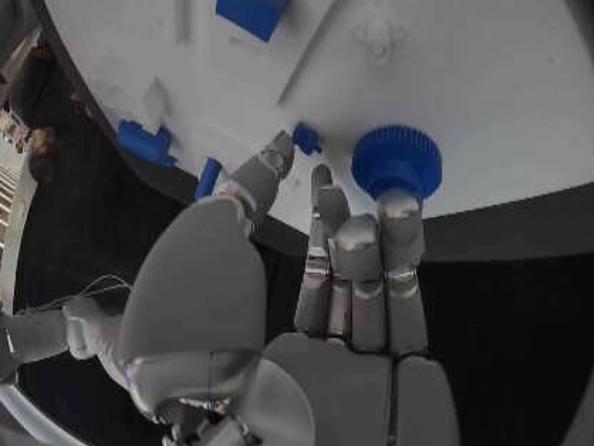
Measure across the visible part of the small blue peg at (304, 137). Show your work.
True span ≈ 2.0 cm
Endpoints: (295, 128), (319, 152)
Span in pixels = sqrt((319 - 295)^2 + (152 - 128)^2) = 34 px
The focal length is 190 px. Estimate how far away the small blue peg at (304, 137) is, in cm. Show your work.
Depth = focal length * true span / span in pixels = 190 * 2.0 / 34 = 11.2 cm
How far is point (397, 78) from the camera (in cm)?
7.3
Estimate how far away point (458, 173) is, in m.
0.10
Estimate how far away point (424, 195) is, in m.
0.11
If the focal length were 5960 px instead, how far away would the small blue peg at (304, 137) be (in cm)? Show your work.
Depth = focal length * true span / span in pixels = 5960 * 2.0 / 34 = 350.6 cm
